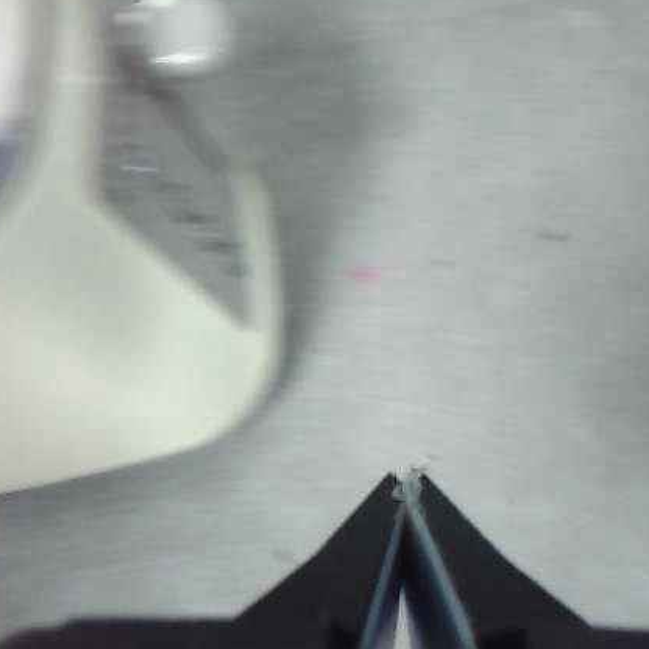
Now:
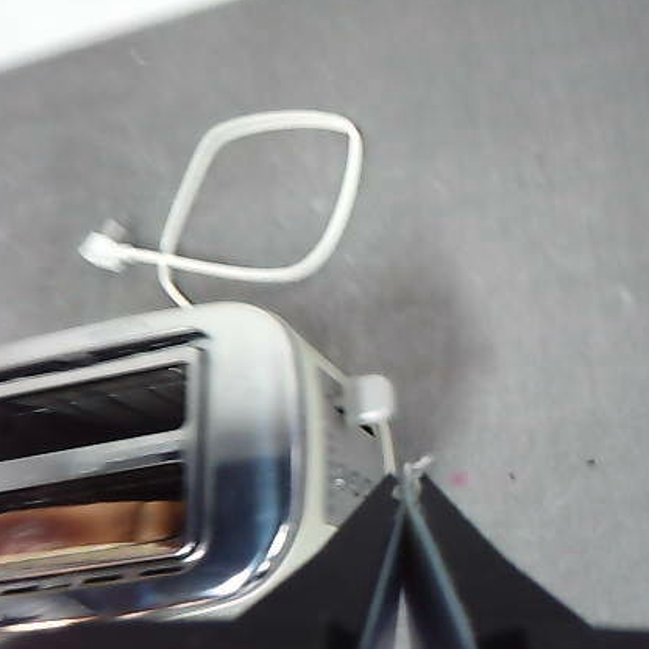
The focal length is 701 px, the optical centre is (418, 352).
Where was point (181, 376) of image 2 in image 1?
out of view
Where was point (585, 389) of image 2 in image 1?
[541, 142]
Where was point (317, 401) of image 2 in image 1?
[87, 4]
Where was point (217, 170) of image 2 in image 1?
out of view
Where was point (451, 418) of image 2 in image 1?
[352, 197]
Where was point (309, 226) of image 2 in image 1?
out of view
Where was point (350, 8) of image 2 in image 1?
out of view
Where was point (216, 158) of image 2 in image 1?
out of view
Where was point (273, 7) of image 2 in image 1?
out of view
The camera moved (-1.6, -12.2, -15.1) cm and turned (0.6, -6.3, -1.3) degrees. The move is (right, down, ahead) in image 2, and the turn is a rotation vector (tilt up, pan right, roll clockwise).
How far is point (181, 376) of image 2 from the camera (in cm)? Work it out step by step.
In image 1: out of view, so can't triangulate
Depth ≈ 36.5 cm
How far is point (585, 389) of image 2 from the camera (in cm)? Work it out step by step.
In image 1: (541, 142)
Lens distortion: small
Corrected for the turn = (541, 142) rotated by (-0.6, 6.3, 1.3) degrees = (627, 148)
Parallax in y = 148 - 389 = -241 px
Pixels from centre = 148 - 352 = -204 px
Depth = (focal length * move down - pixels from centre * move ahead) / parallax = (701 * (-12.2) - (-204) * (-15.1)) / (-241) = (-8552.2 - 3080.4) / (-241) = -11632.6 / (-241) = 48.3 cm
